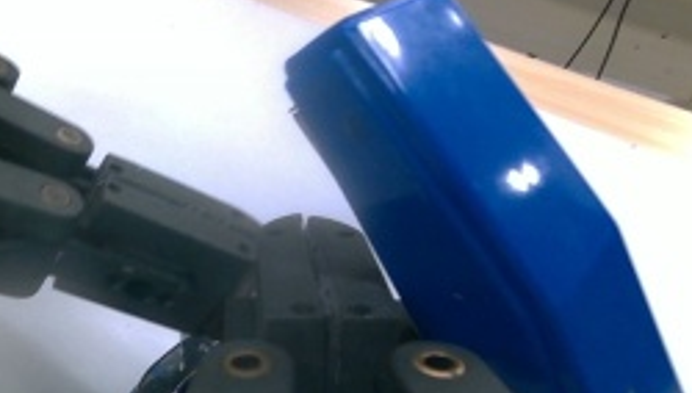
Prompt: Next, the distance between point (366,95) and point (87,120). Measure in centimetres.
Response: Approximately 18.9 cm

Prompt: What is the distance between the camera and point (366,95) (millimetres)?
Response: Approximately 73 mm

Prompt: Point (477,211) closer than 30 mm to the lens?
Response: No

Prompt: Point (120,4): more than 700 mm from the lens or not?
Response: No

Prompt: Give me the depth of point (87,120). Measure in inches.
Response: Approximately 9.0 in

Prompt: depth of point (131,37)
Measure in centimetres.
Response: Approximately 28.7 cm

